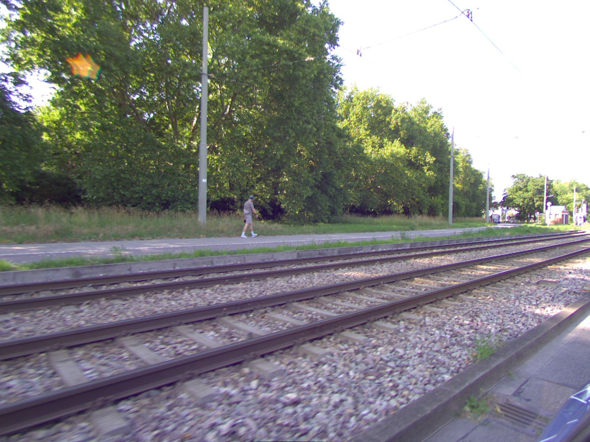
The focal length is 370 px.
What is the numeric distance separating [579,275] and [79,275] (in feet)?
37.4

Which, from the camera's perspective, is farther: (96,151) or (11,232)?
(96,151)

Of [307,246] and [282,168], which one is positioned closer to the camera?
[307,246]

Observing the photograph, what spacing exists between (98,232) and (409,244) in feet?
40.2

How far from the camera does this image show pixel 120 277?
22.7 feet

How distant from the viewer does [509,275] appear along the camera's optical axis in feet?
28.2

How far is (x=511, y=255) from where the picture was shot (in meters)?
13.4

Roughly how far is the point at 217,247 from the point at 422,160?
169 ft

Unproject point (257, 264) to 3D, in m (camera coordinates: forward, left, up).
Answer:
(9.21, 0.93, -1.06)

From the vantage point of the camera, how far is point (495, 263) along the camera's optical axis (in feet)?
37.1

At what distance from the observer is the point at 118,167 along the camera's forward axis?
2113 centimetres

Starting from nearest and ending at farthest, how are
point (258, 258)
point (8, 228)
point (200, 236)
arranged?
point (258, 258) < point (8, 228) < point (200, 236)

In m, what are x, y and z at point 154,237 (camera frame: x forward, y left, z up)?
(13.05, 5.03, -0.56)

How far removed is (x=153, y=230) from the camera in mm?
13777

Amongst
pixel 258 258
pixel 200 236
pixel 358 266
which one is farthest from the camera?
pixel 200 236

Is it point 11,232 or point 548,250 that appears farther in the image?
point 548,250

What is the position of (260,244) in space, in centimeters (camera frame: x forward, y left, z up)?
(1283, 122, -78)

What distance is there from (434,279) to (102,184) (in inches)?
738

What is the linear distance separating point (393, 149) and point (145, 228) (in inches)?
1824

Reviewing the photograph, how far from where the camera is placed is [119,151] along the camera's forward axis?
2053 centimetres

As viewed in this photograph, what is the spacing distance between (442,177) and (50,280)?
6483cm

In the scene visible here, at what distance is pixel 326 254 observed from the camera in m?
12.1

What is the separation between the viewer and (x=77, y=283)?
641 centimetres
